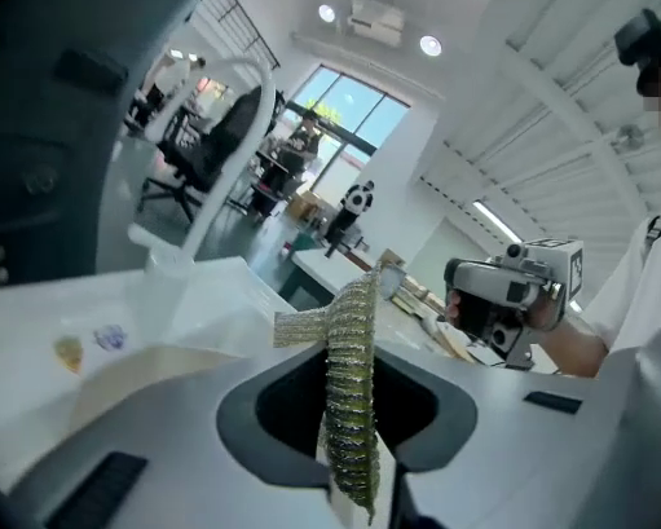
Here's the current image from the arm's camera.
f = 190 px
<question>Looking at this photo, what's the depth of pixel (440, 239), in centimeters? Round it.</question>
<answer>433 centimeters</answer>
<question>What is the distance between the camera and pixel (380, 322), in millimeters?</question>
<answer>3006 millimeters</answer>
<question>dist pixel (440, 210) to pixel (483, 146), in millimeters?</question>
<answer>2463 millimeters</answer>
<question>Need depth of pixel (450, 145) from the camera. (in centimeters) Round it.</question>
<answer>235 centimeters</answer>
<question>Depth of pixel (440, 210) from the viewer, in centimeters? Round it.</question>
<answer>419 centimeters</answer>
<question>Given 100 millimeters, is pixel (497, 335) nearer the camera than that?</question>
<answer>Nope</answer>
